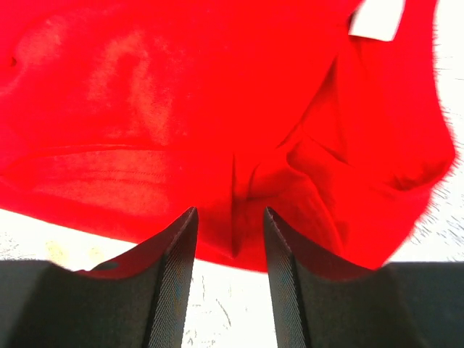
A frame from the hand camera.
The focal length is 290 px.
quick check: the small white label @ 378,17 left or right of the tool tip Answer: My answer: right.
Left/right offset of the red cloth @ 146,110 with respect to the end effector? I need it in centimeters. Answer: Looks like 4.7 centimeters to the left.
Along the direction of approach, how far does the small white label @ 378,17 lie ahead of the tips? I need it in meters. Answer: Around 0.045 meters to go.
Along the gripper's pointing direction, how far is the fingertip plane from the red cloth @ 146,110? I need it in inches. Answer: 2.0 inches along the approach axis.
